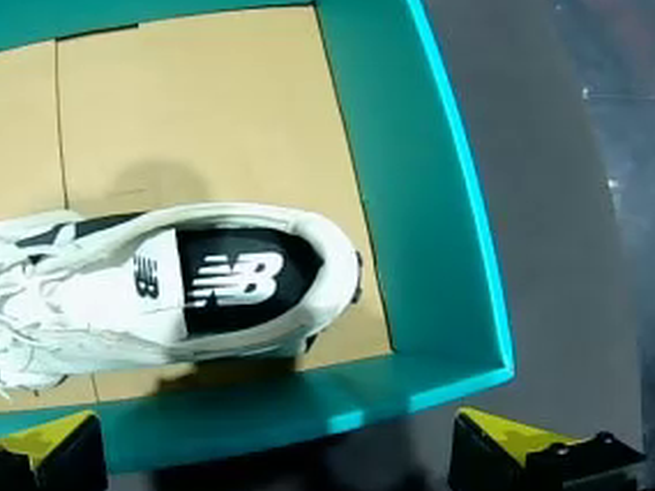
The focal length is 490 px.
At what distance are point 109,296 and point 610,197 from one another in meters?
0.459

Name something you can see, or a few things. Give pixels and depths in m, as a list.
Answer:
- white shoe (121, 291): 0.215 m

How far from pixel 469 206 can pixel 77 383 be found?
26.4 cm

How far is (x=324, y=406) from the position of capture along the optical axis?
0.214 metres

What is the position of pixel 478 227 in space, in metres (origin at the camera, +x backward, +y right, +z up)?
(-0.227, 0.073, 0.009)

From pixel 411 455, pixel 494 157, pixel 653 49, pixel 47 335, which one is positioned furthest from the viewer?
pixel 653 49

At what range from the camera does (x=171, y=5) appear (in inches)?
12.68

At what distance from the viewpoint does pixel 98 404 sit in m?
0.282

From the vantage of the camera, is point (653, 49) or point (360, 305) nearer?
point (360, 305)

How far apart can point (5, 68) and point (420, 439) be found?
1.406ft

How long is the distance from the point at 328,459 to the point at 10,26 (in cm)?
39.4

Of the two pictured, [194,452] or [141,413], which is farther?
[141,413]

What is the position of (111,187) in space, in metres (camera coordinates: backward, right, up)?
(-0.313, -0.148, 0.040)

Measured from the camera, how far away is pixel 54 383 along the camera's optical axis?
0.228 metres

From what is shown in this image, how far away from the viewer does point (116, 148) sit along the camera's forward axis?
12.47 inches

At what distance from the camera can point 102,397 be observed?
28.8cm

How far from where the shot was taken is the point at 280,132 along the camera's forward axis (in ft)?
1.150

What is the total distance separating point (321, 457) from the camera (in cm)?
32.7
